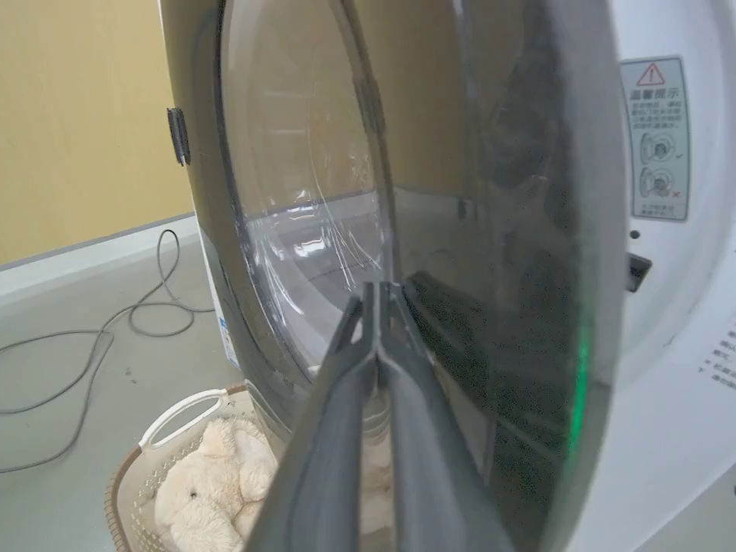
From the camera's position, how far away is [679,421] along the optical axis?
21.5 cm

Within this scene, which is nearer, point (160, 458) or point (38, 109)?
point (160, 458)

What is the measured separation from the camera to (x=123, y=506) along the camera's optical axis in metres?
0.412

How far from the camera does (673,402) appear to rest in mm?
213

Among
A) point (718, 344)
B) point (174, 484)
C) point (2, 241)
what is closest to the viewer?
point (718, 344)

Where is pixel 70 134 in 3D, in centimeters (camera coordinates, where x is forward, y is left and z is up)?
(83.6, 67.7, 32.2)

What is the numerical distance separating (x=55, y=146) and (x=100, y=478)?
0.718 meters

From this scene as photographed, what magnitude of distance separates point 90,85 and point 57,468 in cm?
78.3

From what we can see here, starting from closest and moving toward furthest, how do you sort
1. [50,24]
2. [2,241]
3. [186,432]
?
1. [186,432]
2. [50,24]
3. [2,241]

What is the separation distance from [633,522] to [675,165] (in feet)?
0.834

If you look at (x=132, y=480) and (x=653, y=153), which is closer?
(x=653, y=153)

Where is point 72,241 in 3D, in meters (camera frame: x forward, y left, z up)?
(0.938, 0.747, 0.086)

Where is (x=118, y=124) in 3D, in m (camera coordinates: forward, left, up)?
(0.896, 0.603, 0.367)

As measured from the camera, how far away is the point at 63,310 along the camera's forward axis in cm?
86.2

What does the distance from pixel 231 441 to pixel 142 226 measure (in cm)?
80.7

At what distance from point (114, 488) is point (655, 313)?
1.745 feet

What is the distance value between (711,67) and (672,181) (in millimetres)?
53

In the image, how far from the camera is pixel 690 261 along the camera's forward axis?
0.191 metres

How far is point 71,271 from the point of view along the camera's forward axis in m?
0.968

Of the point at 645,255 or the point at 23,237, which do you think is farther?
the point at 23,237

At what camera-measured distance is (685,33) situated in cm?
16.0

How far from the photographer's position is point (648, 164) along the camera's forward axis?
0.191 meters

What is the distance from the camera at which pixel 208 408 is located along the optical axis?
21.00 inches
